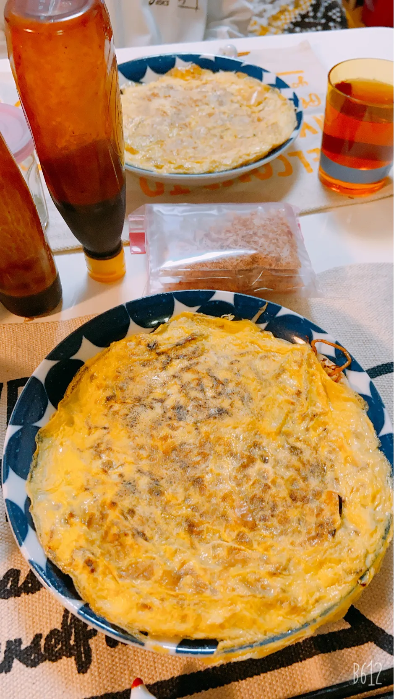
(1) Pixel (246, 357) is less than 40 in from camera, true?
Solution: yes
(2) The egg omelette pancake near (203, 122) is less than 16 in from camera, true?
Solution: no
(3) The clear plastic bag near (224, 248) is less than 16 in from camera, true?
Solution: no
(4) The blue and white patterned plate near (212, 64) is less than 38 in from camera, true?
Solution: yes
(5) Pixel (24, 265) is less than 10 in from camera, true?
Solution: no
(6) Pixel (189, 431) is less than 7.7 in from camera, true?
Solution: no
